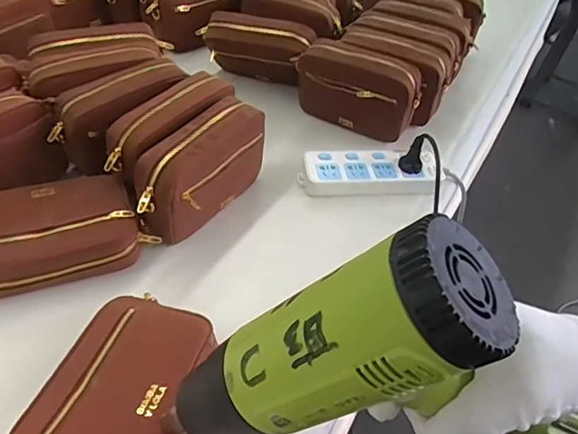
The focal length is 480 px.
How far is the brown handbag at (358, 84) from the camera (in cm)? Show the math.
Edge pixels: (296, 69), (415, 109)
Actual size ≈ 20.0 cm
Apparent size = sqrt((415 - 296)^2 + (109 - 69)^2) = 126 px
Distance = focal length * actual size / apparent size = 480 * 20.0 / 126 = 76.2 cm
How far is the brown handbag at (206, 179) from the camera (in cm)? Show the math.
Edge pixels: (139, 216), (264, 121)
Actual size ≈ 19.8 cm
Apparent size = sqrt((264 - 139)^2 + (216 - 121)^2) = 157 px
Distance = focal length * actual size / apparent size = 480 * 19.8 / 157 = 60.5 cm
